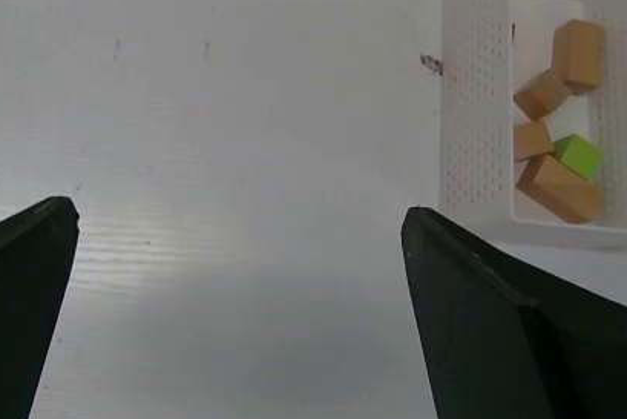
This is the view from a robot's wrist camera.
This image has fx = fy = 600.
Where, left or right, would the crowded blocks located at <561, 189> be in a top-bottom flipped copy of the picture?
right
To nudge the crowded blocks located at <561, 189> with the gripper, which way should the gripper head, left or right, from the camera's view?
right
